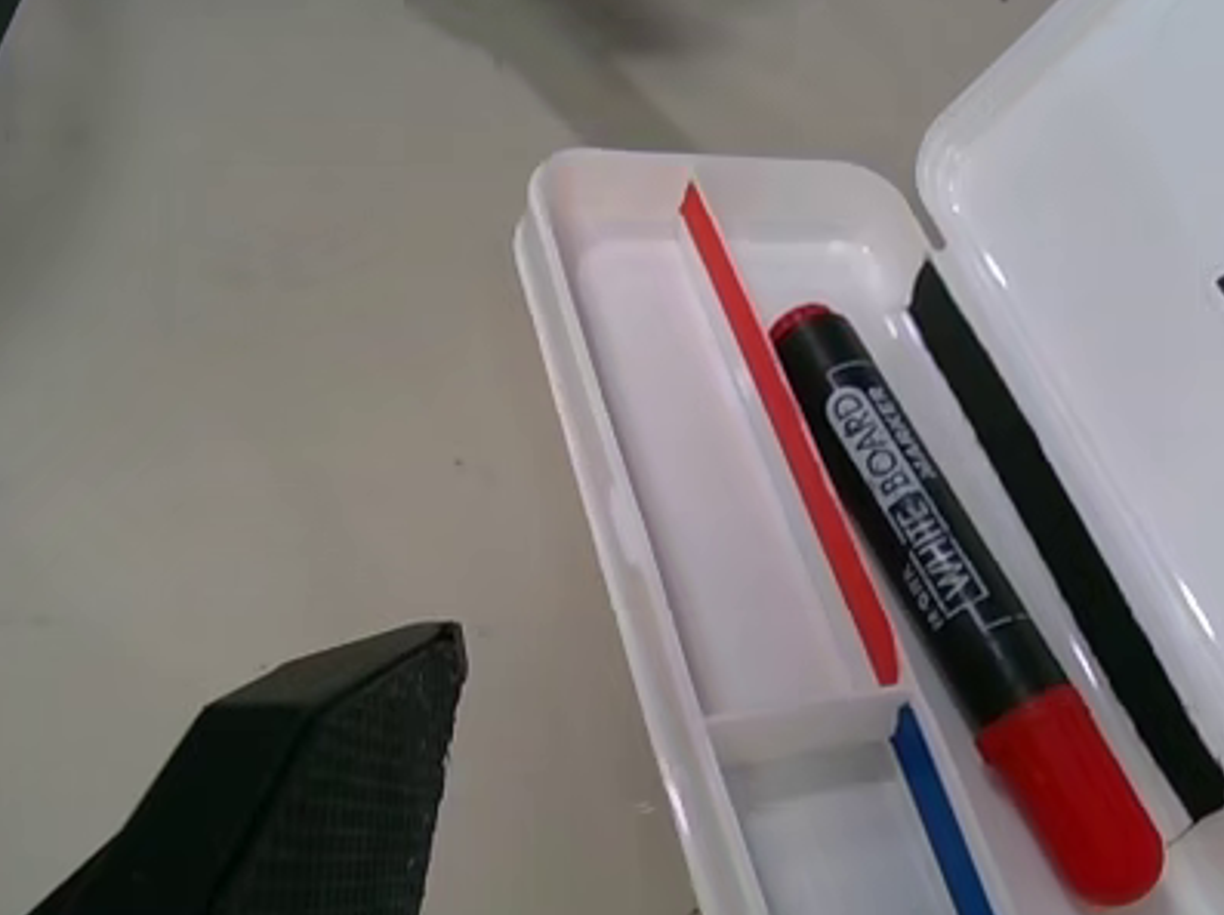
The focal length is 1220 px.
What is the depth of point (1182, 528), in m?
0.217
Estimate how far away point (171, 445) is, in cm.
20.4
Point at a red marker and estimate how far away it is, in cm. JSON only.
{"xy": [1034, 728], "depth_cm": 19.7}
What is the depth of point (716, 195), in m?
0.265
